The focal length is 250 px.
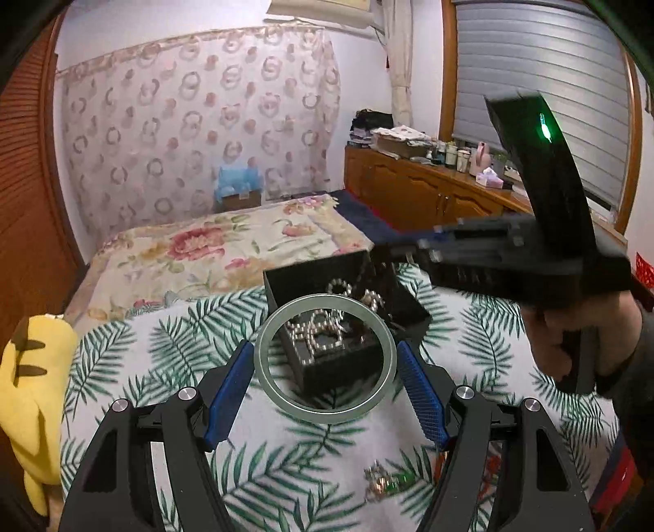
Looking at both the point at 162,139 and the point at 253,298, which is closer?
the point at 253,298

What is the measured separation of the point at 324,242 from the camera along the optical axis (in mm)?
1026

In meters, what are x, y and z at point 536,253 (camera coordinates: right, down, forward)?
(0.098, -0.012, 0.087)

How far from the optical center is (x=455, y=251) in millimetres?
121

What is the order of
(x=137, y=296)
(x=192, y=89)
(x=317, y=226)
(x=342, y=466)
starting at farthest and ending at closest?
(x=192, y=89), (x=317, y=226), (x=137, y=296), (x=342, y=466)

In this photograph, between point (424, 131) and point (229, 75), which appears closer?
point (229, 75)

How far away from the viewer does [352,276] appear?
1.024ft

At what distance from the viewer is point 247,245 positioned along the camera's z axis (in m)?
1.00

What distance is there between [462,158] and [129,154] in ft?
7.84

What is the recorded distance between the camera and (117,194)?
136.0 cm

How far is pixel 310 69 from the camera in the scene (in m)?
1.52

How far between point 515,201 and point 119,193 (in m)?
2.63

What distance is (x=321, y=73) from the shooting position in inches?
61.90

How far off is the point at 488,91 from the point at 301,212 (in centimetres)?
160.8

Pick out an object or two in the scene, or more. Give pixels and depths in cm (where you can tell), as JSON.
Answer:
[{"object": "palm-print cloth", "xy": [143, 360], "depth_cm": 21.7}, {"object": "small green trinket", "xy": [386, 485], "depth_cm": 14.2}, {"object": "pale green bangle", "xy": [325, 354]}, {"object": "black box", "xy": [409, 303], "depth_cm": 24.4}]

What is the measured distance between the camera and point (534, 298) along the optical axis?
0.274ft

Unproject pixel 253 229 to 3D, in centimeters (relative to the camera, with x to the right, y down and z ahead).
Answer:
(-33.9, -22.7, 111.4)

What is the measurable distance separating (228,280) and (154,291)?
0.28 m
